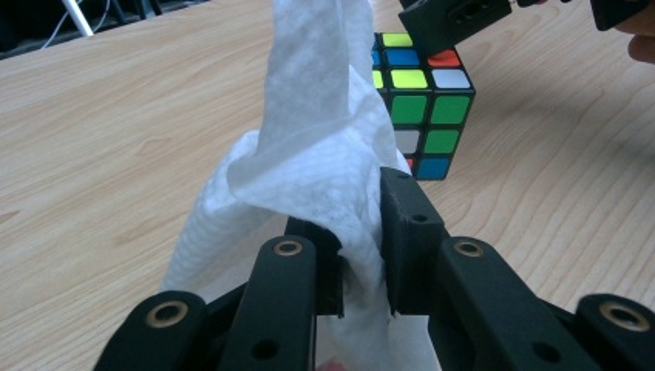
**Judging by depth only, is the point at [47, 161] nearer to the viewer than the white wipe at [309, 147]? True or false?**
False.

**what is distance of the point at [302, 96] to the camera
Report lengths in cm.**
8.8cm.

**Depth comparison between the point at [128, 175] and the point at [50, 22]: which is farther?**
The point at [50, 22].

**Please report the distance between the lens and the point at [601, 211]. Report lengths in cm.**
16.7cm.

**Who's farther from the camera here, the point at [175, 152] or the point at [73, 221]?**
The point at [175, 152].

